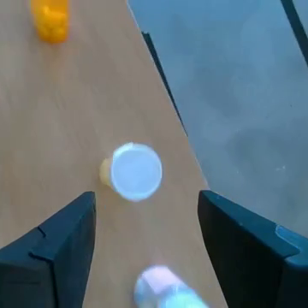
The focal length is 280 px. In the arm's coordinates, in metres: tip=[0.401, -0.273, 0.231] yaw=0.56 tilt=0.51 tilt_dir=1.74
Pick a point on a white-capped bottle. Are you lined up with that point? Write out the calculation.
White-capped bottle: pixel (136, 172)
Spot straight below the gripper: (136, 198)
Error right in the picture ≈ 0.000 m
Error up in the picture ≈ 0.012 m
Picture right, in the arm's axes = (cos(yaw), sin(yaw)) = (cos(0.56), sin(0.56)) = (0.847, 0.531)
Picture up, in the arm's axes = (-sin(yaw), cos(yaw)) = (-0.531, 0.847)
Move = error right × picture right + error up × picture up = 0.000 × (0.847, 0.531) + 0.012 × (-0.531, 0.847) = (-0.006, 0.010) m
New position = tip + move = (0.401, -0.273) + (-0.006, 0.010) = (0.395, -0.263) m
Distance to move = √((-0.006)² + 0.010²) = 0.012 m
Lined up (within 0.02 m)? 0.012 < 0.02, so yes
